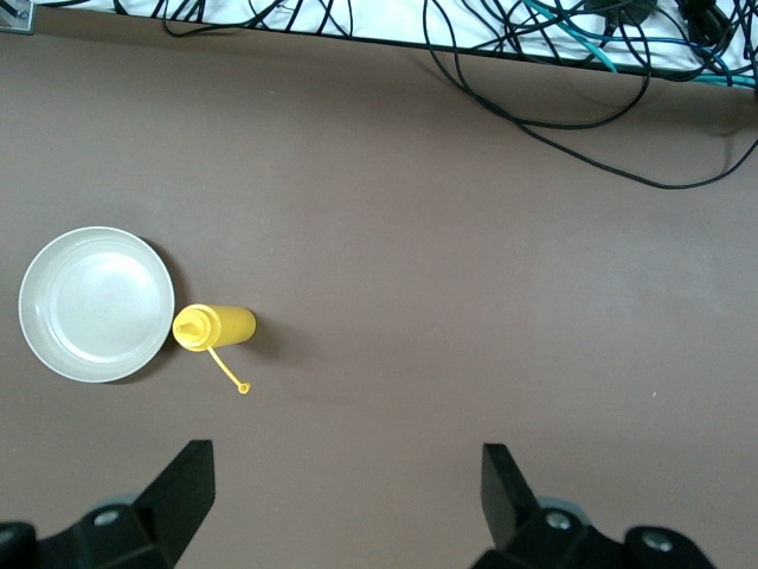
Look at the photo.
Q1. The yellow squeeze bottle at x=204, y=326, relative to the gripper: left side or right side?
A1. left

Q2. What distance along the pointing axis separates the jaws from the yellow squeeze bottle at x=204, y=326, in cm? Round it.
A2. roughly 29 centimetres

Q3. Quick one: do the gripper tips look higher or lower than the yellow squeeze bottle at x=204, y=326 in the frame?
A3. lower

